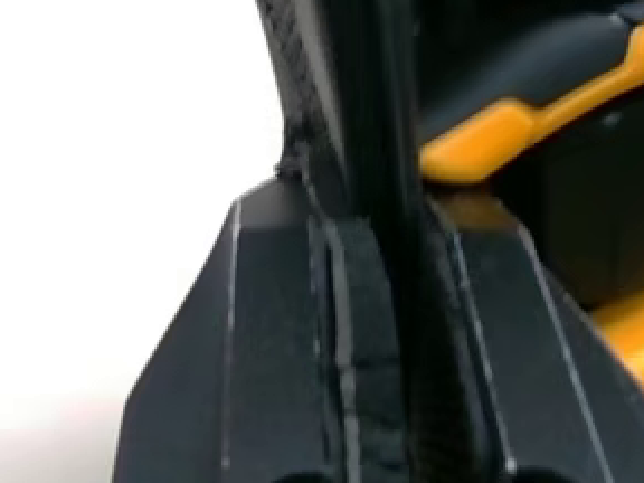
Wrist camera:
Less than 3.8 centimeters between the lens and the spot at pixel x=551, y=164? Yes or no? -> no
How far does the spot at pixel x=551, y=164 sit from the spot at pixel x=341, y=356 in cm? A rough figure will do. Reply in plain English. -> The straight-line distance between the spot at pixel x=341, y=356 and the spot at pixel x=551, y=164 is 4 centimeters.
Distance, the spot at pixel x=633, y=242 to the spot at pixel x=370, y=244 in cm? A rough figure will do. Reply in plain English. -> The straight-line distance between the spot at pixel x=633, y=242 and the spot at pixel x=370, y=244 is 4 centimeters.
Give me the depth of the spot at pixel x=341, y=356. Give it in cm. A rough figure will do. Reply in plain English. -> The distance between the lens and the spot at pixel x=341, y=356 is 6 centimeters.
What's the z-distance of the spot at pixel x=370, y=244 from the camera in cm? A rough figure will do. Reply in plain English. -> The spot at pixel x=370, y=244 lies at roughly 7 centimeters from the camera.
